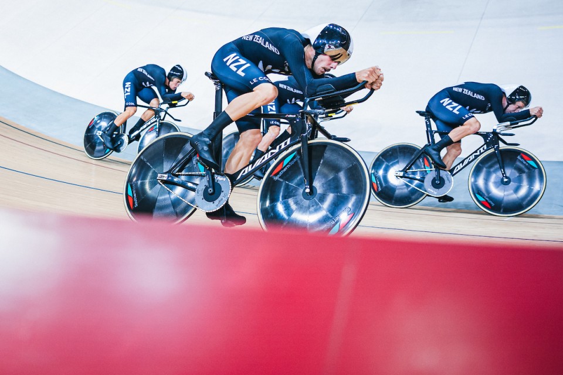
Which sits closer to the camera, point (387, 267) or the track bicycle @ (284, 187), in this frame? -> I'd say point (387, 267).
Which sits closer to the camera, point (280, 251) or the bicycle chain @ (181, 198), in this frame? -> I'd say point (280, 251).
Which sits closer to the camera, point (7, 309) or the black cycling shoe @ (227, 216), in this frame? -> I'd say point (7, 309).
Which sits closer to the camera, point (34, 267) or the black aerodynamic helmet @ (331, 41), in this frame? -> I'd say point (34, 267).
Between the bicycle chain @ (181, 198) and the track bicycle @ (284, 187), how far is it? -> Around 28.2 inches.
